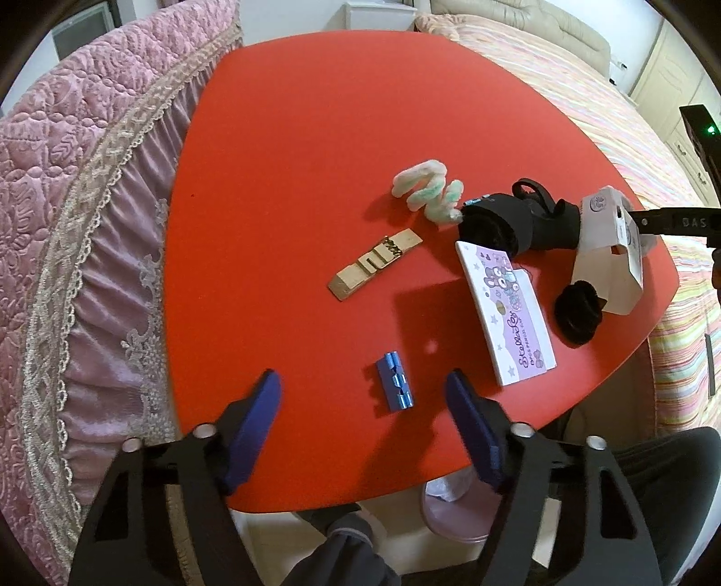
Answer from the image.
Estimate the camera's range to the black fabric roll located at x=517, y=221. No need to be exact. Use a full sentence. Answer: The black fabric roll located at x=517, y=221 has a depth from the camera of 13 cm.
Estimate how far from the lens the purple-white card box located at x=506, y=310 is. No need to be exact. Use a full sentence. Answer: The range from the camera to the purple-white card box located at x=506, y=310 is 11 cm.
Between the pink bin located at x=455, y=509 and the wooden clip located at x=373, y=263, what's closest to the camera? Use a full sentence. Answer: Of the pink bin located at x=455, y=509 and the wooden clip located at x=373, y=263, nearest the camera position is the wooden clip.
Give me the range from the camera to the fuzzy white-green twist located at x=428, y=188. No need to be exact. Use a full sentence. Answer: The fuzzy white-green twist located at x=428, y=188 is at a depth of 14 cm.
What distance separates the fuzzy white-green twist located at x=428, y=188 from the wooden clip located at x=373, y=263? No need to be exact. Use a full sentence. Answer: The 3D distance between the fuzzy white-green twist located at x=428, y=188 and the wooden clip located at x=373, y=263 comes to 5 cm.
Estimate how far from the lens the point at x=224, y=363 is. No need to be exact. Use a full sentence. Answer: The distance between the lens and the point at x=224, y=363 is 13 cm.
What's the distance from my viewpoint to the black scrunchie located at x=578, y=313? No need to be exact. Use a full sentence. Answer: From the lens, the black scrunchie located at x=578, y=313 is about 13 cm away.
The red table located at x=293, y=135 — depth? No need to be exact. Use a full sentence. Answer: Measured from the camera, the red table located at x=293, y=135 is 20 cm away.
